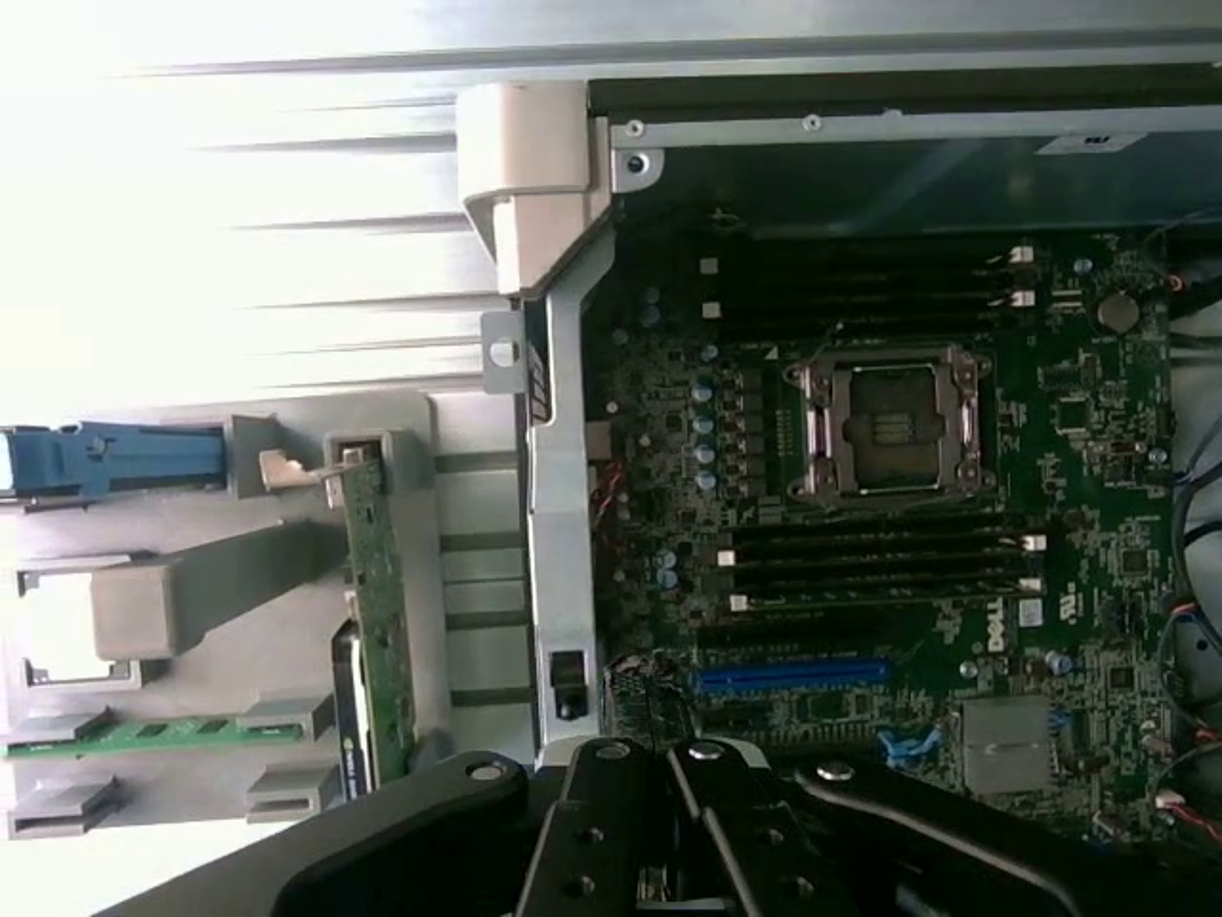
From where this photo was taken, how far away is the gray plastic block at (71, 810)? ~346 mm
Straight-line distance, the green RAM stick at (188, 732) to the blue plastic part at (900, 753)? ~338 mm
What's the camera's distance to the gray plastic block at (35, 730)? ~349 mm
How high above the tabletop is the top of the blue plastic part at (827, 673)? ~23 mm
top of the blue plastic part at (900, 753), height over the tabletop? ~28 mm
